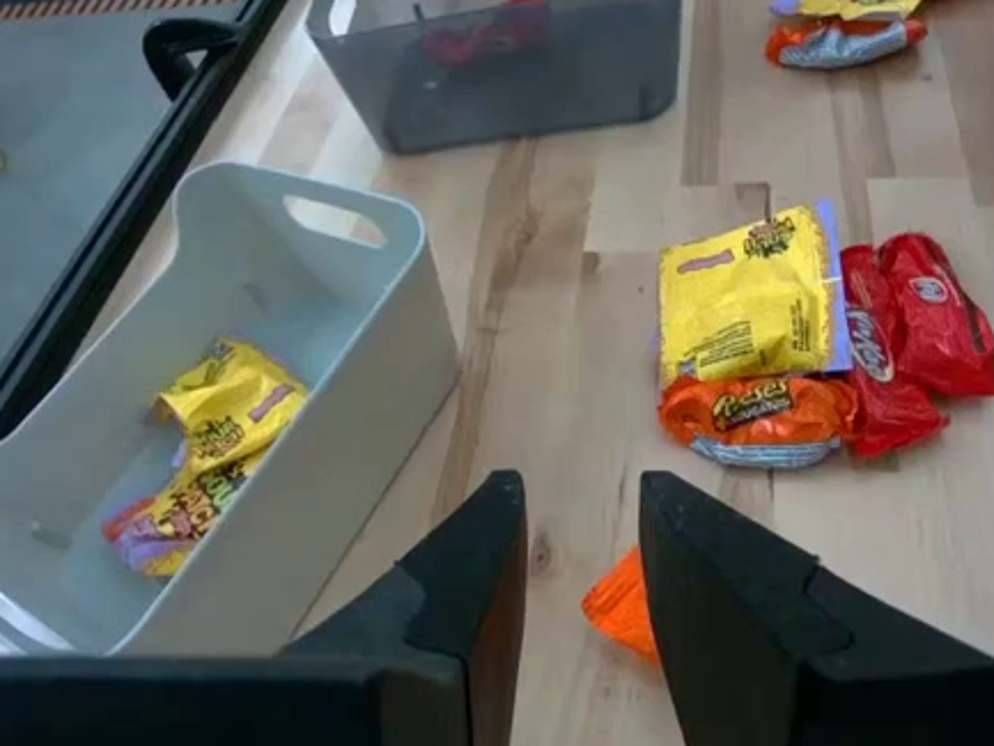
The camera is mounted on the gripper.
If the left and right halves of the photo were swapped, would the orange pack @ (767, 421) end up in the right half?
no
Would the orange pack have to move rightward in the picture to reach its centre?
no
